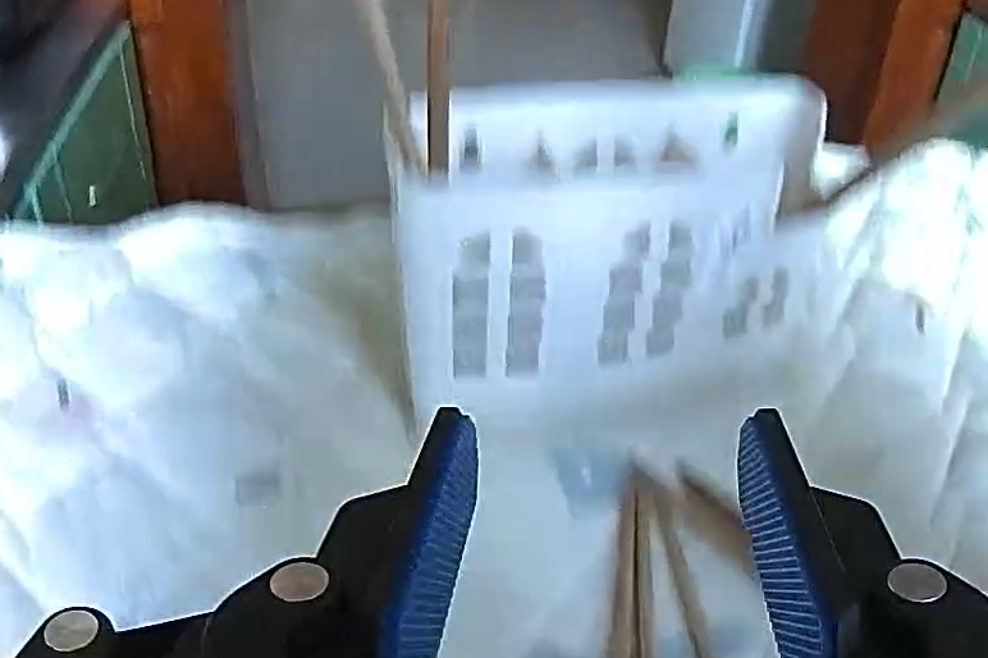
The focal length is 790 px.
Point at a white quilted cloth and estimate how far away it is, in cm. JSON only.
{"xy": [133, 417], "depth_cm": 32.4}
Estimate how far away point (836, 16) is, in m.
1.478
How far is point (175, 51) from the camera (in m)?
0.947
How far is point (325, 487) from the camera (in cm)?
31.8
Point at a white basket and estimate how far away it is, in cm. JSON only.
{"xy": [602, 250], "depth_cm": 30.0}
